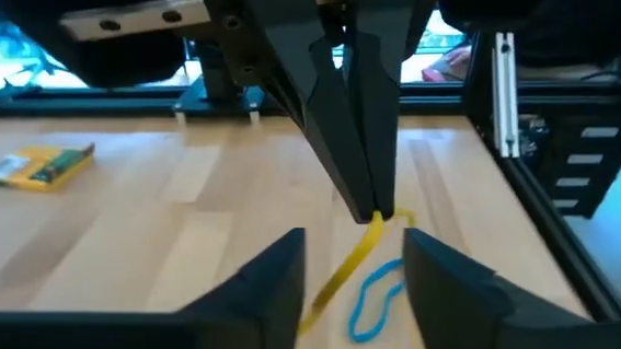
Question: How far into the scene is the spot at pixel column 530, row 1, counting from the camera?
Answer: 5.7 inches.

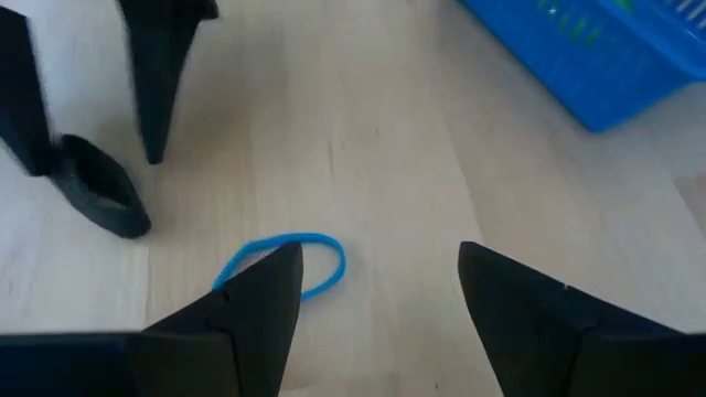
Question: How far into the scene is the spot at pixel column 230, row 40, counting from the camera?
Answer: 7.8 inches.

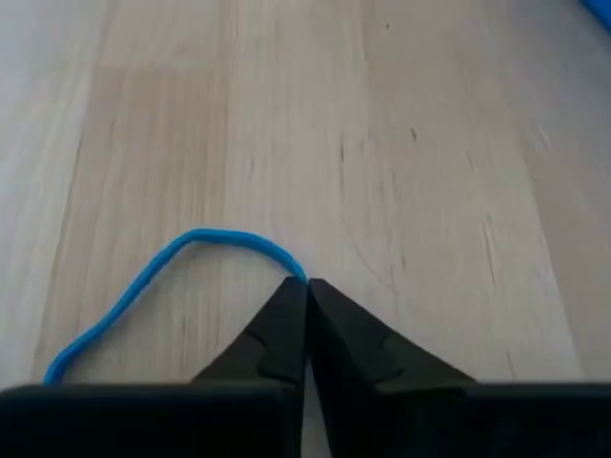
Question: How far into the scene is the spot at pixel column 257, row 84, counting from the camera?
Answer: 4.9 inches.

